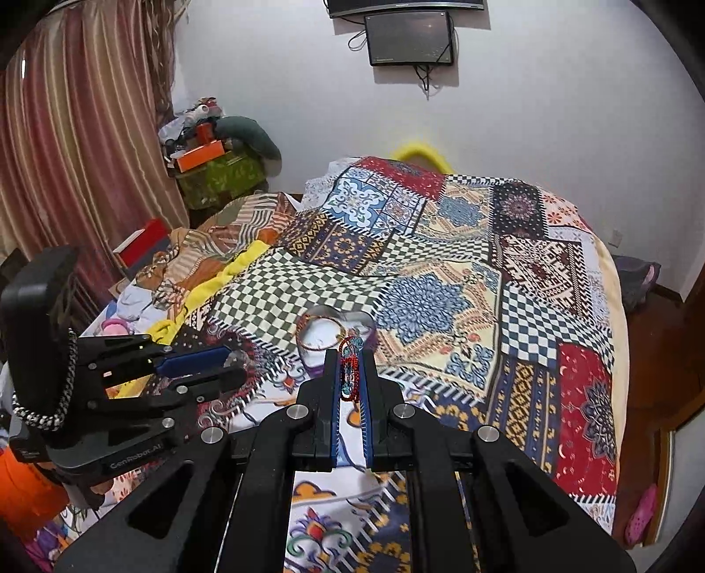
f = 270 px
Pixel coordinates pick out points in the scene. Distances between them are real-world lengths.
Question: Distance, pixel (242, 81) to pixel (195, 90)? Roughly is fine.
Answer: That's roughly 52 cm.

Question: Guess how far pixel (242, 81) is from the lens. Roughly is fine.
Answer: Close to 127 cm.

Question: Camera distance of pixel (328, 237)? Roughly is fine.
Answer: 55 cm, roughly.

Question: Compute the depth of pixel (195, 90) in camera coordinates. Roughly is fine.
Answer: It's roughly 140 cm from the lens.

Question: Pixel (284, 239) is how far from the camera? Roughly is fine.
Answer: Somewhere near 60 cm.

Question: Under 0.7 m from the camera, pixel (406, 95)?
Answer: No.

